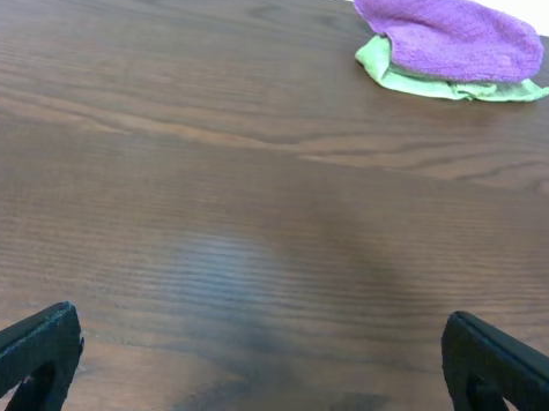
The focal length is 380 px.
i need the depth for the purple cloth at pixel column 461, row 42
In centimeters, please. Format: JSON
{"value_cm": 41.6}
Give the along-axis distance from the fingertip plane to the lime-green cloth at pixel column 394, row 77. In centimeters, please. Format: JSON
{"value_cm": 35.6}
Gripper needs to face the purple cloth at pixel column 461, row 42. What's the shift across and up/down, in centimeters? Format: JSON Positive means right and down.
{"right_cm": 22.4, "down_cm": -6.1}
